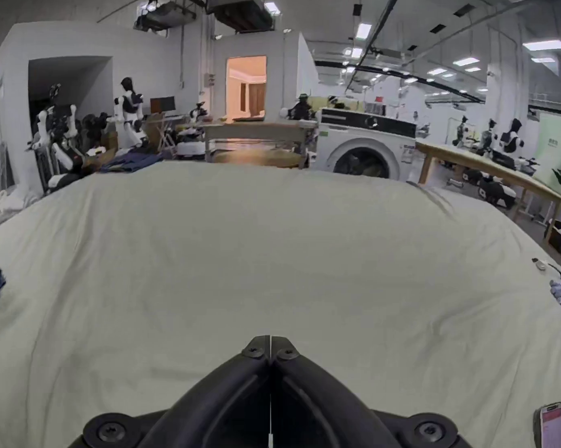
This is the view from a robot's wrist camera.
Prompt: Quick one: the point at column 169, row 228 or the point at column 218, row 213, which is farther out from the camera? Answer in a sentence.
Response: The point at column 218, row 213 is the farther one.

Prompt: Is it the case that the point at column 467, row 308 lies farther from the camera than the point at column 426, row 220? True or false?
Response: False.

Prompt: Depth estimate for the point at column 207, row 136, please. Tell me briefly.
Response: 1584 mm, roughly.

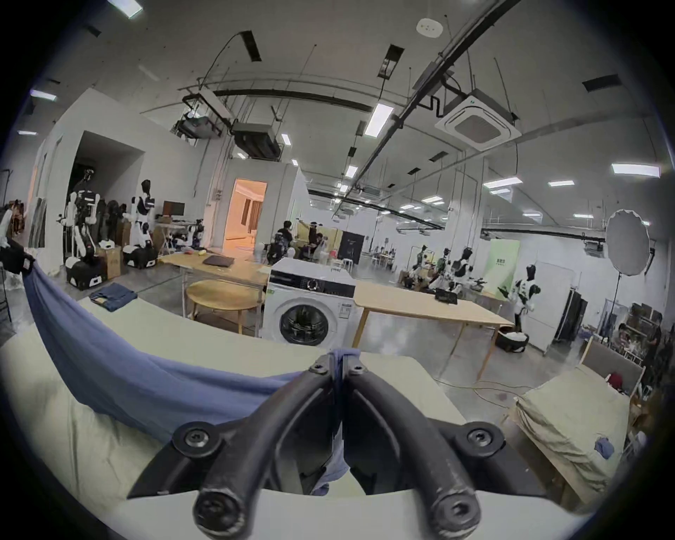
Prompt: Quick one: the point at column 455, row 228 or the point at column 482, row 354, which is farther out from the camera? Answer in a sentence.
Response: The point at column 455, row 228 is the farther one.

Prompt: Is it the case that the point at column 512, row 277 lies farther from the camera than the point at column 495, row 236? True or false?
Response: False.

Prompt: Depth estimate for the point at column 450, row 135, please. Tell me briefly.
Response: 4595 mm, roughly.

